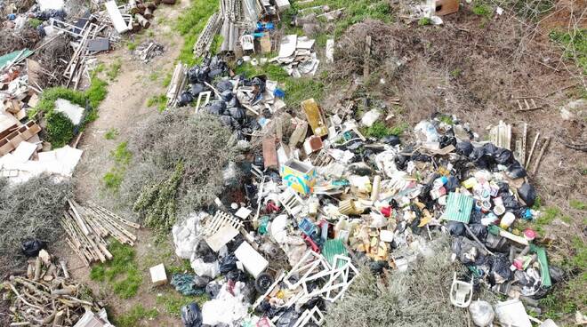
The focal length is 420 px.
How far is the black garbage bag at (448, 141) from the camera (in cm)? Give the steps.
Edge pixels: (439, 142), (456, 142)
True size ≈ 37.5 cm
Apparent size = 456 - 439 = 17 px
Distance from the camera = focal length · true size / apparent size = 420 · 37.5 / 17 = 926.5 cm
